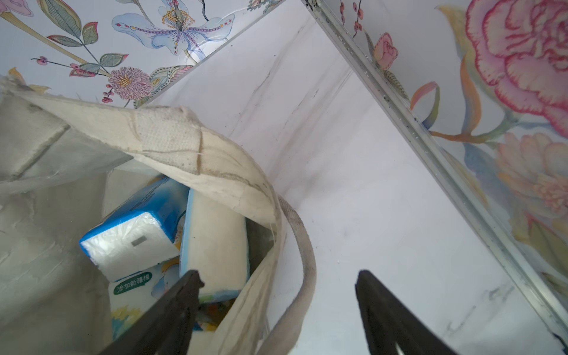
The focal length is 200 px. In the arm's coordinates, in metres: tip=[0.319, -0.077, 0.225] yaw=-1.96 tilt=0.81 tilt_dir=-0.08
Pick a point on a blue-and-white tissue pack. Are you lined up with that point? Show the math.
Blue-and-white tissue pack: pixel (111, 243)
Going straight down, the gripper lands at: (322, 251)
Error right in the image ≈ -0.205 m
Error up in the image ≈ 0.011 m
Image right, in the arm's axes = (cos(yaw), sin(yaw)) = (cos(-1.96), sin(-1.96)) = (-0.379, -0.925)
Image up, in the arm's axes = (-sin(yaw), cos(yaw)) = (0.925, -0.379)
Move = error right · image right + error up · image up = -0.205 · (-0.379, -0.925) + 0.011 · (0.925, -0.379) = (0.088, 0.185) m
Target = tip + move = (0.319, -0.077) + (0.088, 0.185) = (0.407, 0.108) m
Distance to move = √(0.088² + 0.185²) = 0.205 m
Lined up (within 0.02 m)? 0.205 ≥ 0.02, so no
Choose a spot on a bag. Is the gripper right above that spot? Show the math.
Bag: pixel (66, 139)
Going straight down, the gripper lands at: (322, 251)
Error right in the image ≈ -0.145 m
Error up in the image ≈ 0.078 m
Image right, in the arm's axes = (cos(yaw), sin(yaw)) = (cos(-1.96), sin(-1.96)) = (-0.379, -0.925)
Image up, in the arm's axes = (-sin(yaw), cos(yaw)) = (0.925, -0.379)
Move = error right · image right + error up · image up = -0.145 · (-0.379, -0.925) + 0.078 · (0.925, -0.379) = (0.127, 0.105) m
Target = tip + move = (0.319, -0.077) + (0.127, 0.105) = (0.446, 0.028) m
Distance to move = √(0.127² + 0.105²) = 0.165 m
Lined up (within 0.02 m)? 0.165 ≥ 0.02, so no
